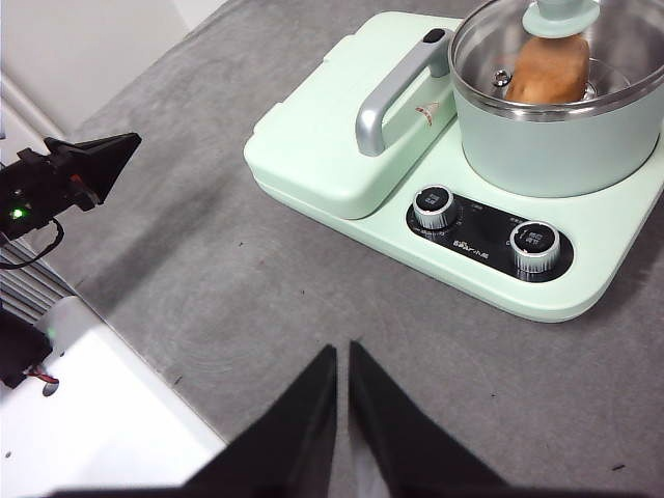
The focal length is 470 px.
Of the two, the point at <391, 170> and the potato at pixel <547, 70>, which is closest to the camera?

The potato at pixel <547, 70>.

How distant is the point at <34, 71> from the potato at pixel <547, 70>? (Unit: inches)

~54.2in.

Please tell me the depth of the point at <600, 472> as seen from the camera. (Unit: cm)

~30.4cm.

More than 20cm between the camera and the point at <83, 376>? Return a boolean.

True

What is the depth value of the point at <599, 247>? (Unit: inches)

~13.2in.

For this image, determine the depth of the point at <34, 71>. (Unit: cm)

~125.3cm.

